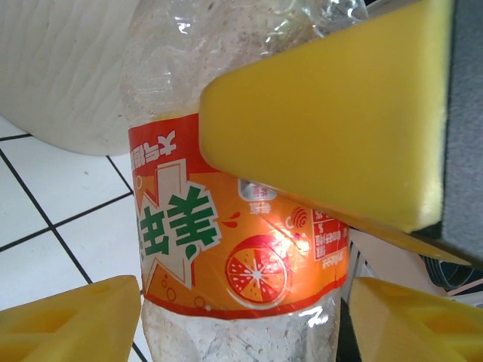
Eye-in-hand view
The arm's lateral step to align the jaws with the orange-label bottle is 0.3 cm to the left.
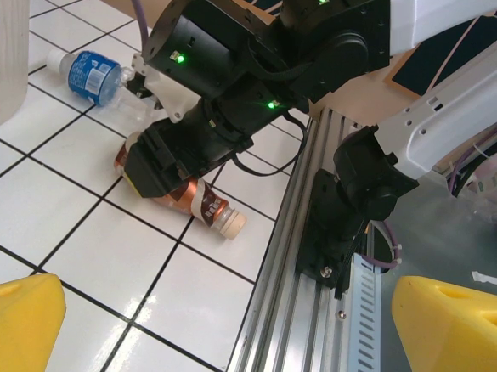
The arm's lateral step to align the jaws with the brown bottle is 3.5 cm to the left.
